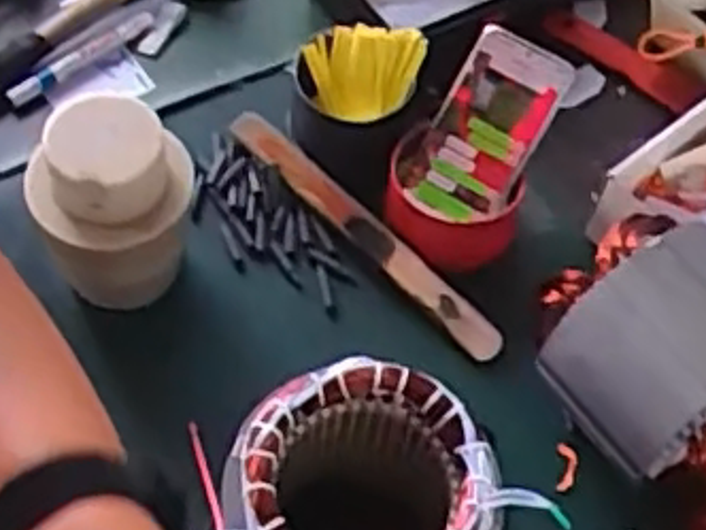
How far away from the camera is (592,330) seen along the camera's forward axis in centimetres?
76.9

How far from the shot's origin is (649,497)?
834mm

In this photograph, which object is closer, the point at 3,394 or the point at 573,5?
the point at 3,394

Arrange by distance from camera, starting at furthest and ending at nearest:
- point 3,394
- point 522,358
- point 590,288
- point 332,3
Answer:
point 332,3 > point 522,358 > point 590,288 > point 3,394

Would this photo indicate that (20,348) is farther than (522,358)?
No

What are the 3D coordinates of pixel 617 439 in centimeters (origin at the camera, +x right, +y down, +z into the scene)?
(17.4, 11.5, 77.8)

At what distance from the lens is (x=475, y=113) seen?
922mm

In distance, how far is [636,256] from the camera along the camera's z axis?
770mm

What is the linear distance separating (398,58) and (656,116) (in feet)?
0.81

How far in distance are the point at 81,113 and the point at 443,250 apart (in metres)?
0.29

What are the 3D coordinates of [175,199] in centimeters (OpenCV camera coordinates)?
(-12.8, -4.8, 85.1)

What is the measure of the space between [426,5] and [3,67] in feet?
1.23

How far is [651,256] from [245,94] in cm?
41.4

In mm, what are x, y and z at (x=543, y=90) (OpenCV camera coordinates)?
(147, -135, 907)

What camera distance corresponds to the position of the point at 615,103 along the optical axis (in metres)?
1.04

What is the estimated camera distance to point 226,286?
93.2 cm

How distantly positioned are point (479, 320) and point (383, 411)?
0.22m

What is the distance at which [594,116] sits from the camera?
3.451 feet

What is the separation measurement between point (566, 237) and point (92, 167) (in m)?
0.39

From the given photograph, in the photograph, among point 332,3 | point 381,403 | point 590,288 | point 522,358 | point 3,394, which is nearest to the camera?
point 3,394

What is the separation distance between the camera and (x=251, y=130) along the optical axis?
97.1 centimetres

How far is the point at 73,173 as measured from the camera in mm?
790

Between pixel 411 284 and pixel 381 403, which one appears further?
pixel 411 284
